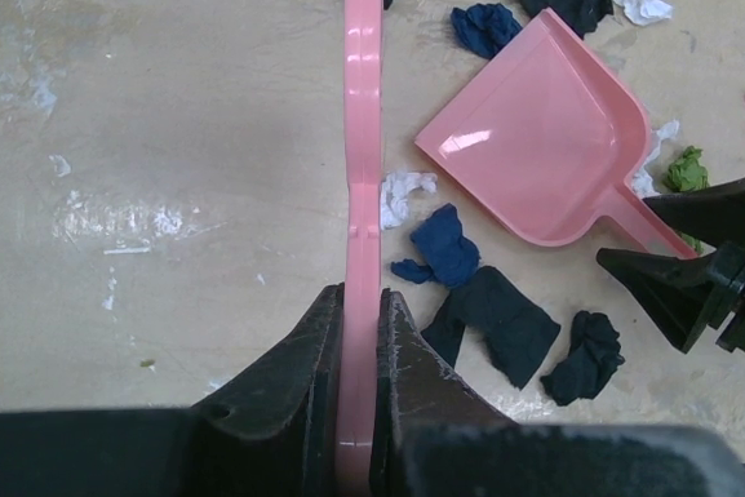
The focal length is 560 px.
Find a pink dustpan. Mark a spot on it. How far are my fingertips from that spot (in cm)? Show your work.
Where the fingertips would meet: pixel (364, 297), depth ≈ 14.8 cm
Pink dustpan: pixel (536, 137), depth ≈ 40.8 cm
Forward = object depth - fingertip depth = 40.8 - 14.8 = 26.0 cm
Right of the fingertips ≈ 11.2 cm
Down from the fingertips ≈ -7.5 cm
Distance = √(forward² + right² + down²) = √(26.0² + 11.2² + (-7.5)²) = 29.3 cm
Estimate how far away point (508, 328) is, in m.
0.383
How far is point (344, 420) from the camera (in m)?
0.102
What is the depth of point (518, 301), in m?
0.387
